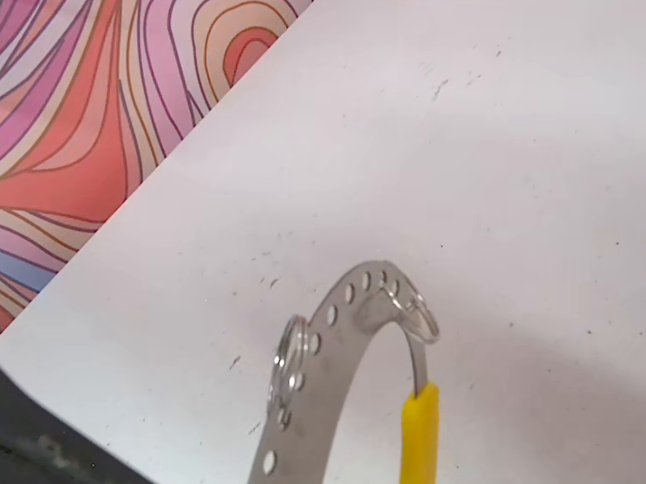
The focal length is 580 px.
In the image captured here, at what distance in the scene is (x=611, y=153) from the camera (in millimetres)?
360

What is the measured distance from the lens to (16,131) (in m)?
0.610

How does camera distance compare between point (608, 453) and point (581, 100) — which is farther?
point (581, 100)

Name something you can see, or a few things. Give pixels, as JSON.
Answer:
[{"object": "keyring", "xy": [301, 414]}, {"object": "yellow sleeve", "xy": [418, 448]}]

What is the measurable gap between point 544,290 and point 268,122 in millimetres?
356

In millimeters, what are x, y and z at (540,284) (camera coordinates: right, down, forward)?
(112, 21, 324)

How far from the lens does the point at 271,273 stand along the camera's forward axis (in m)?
0.438

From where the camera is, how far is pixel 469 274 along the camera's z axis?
351mm

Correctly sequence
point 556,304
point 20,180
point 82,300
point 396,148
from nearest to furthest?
point 556,304, point 396,148, point 82,300, point 20,180

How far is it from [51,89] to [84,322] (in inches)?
10.52

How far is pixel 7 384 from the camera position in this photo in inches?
3.69

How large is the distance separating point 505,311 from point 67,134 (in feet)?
1.739

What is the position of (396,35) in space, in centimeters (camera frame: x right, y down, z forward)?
(6.7, -19.0, 58.4)

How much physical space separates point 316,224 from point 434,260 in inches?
4.38

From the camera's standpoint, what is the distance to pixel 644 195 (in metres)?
0.332

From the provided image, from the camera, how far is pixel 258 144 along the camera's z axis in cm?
58.0

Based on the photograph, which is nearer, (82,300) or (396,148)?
(396,148)

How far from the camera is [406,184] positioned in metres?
0.430
